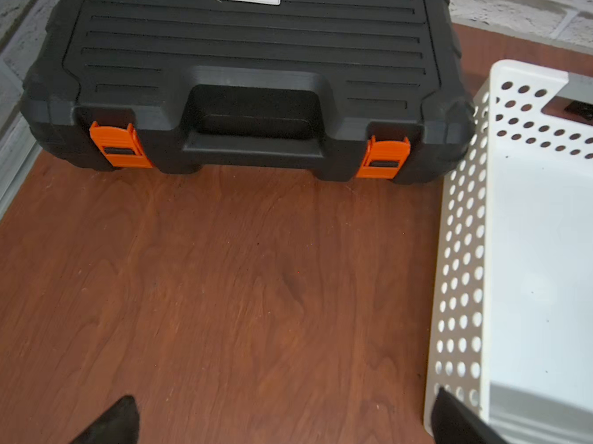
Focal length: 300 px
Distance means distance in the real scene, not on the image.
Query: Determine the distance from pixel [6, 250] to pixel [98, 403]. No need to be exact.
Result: 162mm
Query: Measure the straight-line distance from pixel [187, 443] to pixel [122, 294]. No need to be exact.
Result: 127mm
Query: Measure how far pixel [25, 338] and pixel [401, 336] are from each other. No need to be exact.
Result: 320mm
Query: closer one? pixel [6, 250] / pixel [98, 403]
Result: pixel [98, 403]
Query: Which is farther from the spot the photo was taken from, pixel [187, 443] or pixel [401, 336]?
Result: pixel [401, 336]
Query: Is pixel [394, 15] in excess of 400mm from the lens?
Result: no
